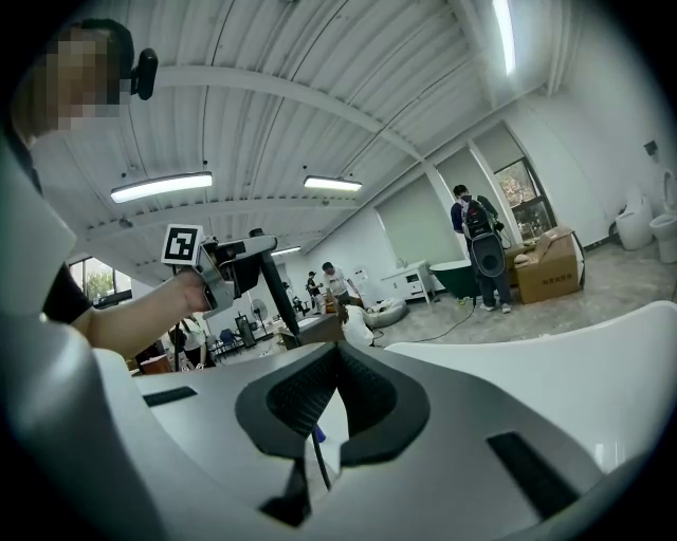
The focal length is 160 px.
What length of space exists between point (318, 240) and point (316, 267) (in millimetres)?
990

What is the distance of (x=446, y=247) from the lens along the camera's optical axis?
2.848 m

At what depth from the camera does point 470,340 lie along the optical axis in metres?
1.290

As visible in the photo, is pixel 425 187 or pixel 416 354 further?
pixel 425 187

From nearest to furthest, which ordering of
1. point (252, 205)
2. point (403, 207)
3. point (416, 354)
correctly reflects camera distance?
1. point (416, 354)
2. point (252, 205)
3. point (403, 207)

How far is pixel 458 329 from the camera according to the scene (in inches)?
62.30

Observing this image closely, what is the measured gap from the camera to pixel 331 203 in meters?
3.369

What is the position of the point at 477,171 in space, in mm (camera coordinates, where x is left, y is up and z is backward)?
(-2452, 1743, -2092)

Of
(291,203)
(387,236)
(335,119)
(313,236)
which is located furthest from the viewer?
(313,236)

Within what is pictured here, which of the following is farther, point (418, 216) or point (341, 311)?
point (418, 216)

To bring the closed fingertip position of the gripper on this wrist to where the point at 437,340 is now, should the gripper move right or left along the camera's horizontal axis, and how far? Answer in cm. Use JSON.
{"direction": "right", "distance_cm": 111.7}

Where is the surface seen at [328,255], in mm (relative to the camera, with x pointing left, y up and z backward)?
(420, 433, -5213)

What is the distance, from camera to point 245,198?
7.348 feet

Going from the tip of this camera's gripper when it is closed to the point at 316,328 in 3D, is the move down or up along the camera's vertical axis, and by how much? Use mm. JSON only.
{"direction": "down", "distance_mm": 540}

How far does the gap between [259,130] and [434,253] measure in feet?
11.591

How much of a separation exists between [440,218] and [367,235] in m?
1.844

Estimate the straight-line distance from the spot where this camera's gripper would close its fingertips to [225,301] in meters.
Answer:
0.236

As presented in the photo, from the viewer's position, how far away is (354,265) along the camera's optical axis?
4.636 m

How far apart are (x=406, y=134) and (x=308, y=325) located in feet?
10.196

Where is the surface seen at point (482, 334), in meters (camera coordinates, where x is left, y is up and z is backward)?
(-1.455, -0.681, -1.256)

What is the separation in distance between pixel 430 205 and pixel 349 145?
1980 mm

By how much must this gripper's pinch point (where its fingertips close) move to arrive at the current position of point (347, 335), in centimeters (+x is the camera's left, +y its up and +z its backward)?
(-8.0, -74.0, -169.3)

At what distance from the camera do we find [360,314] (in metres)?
1.962

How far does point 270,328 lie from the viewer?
183.18 inches

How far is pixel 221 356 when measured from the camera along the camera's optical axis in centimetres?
350.9

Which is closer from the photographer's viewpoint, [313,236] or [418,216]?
[418,216]

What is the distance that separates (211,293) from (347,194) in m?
3.679
